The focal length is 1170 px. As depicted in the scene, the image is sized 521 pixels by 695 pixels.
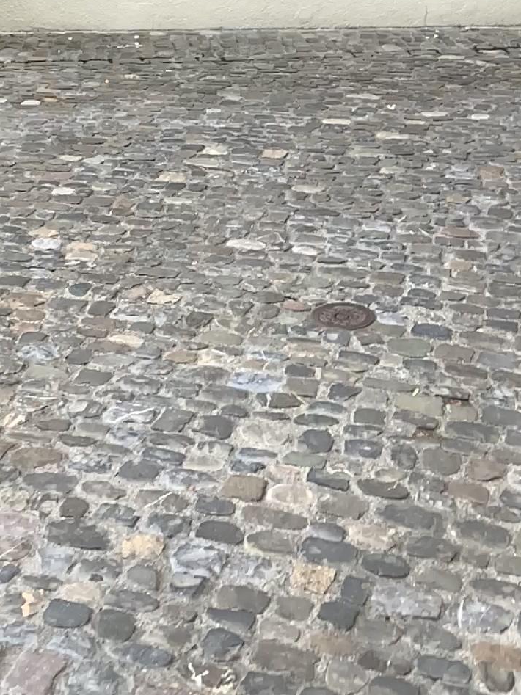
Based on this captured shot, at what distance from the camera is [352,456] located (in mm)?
2817

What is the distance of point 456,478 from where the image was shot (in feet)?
9.01

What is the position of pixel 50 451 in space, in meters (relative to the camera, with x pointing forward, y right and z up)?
(2.83, -0.50, -0.25)

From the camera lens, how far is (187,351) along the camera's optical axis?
129 inches

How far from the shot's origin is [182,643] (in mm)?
2238

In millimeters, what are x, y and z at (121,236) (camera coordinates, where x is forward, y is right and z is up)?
(4041, -483, 383)

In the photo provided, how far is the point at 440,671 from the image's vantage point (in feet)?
7.23

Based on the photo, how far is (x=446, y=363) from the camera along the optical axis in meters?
3.25

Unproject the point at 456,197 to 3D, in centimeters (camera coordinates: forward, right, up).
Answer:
(439, 73, 56)

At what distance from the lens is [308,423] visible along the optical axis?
9.69 ft

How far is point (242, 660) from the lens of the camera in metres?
2.20

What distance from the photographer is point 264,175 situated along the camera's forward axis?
15.1 ft
